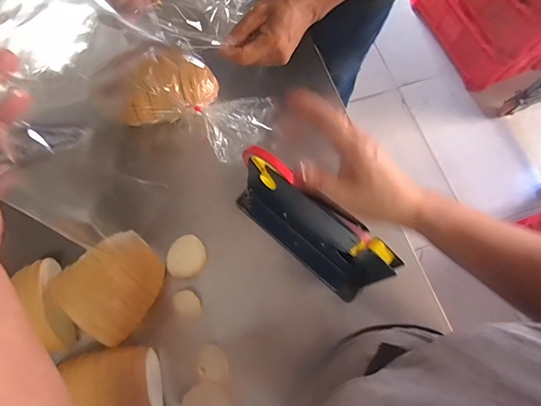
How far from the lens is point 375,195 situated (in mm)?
338

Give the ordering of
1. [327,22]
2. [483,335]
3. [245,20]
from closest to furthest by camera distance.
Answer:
1. [483,335]
2. [245,20]
3. [327,22]

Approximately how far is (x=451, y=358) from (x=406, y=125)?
1243mm

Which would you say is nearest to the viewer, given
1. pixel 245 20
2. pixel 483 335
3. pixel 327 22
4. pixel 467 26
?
pixel 483 335

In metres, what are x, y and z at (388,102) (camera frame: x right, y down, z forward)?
(0.435, -0.371, 1.449)

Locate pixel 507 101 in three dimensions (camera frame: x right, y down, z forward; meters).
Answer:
(0.835, -0.357, 1.402)

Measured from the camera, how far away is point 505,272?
347 millimetres

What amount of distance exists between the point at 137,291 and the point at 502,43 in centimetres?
137.1

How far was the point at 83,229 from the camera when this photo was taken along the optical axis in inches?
12.41

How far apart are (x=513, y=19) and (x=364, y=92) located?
50.0 cm

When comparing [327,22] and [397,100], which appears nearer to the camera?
[327,22]

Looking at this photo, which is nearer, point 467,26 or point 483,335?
point 483,335

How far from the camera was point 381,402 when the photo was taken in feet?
0.877

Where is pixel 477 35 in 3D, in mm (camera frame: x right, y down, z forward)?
(708, -574, 1352)

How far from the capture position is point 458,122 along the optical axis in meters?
1.417

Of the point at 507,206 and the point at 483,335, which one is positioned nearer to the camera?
the point at 483,335

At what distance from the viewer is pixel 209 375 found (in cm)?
49.8

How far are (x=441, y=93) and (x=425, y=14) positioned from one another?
0.328 m

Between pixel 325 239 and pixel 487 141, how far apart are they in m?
1.139

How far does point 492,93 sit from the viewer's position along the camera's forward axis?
1409 millimetres

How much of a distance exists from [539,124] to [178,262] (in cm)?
140.6

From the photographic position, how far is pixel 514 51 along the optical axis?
1.286 m

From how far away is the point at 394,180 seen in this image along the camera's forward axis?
0.343m
